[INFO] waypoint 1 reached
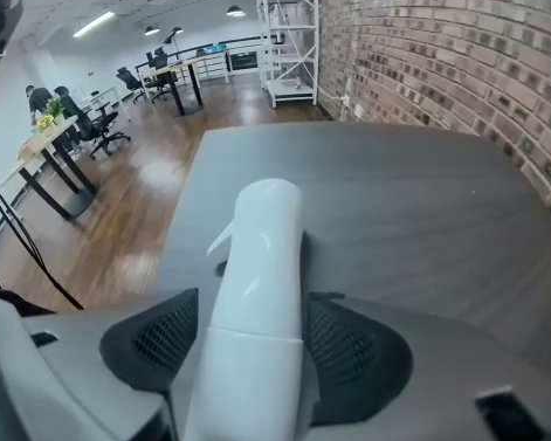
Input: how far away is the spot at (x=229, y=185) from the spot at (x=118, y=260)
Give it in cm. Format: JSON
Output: {"answer_cm": 122.0}
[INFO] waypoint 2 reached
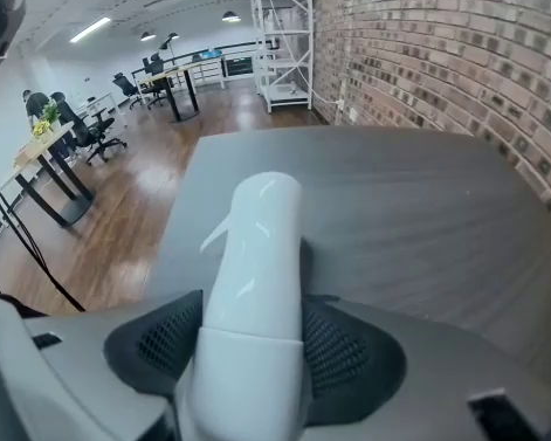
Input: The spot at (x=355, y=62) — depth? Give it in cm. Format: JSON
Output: {"answer_cm": 94.8}
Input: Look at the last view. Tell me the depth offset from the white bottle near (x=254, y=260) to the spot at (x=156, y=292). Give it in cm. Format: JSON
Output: {"answer_cm": 3.2}
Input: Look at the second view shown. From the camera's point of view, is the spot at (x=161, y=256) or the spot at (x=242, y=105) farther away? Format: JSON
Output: {"answer": "spot at (x=242, y=105)"}
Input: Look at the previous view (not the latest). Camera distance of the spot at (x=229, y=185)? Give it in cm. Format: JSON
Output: {"answer_cm": 19.7}
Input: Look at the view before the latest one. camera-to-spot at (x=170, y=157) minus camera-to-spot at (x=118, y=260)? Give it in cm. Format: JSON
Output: {"answer_cm": 60.1}
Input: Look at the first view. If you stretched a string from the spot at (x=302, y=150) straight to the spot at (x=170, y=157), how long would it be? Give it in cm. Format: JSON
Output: {"answer_cm": 172.5}
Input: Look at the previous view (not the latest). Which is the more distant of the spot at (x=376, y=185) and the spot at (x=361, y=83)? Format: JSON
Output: {"answer": "spot at (x=361, y=83)"}
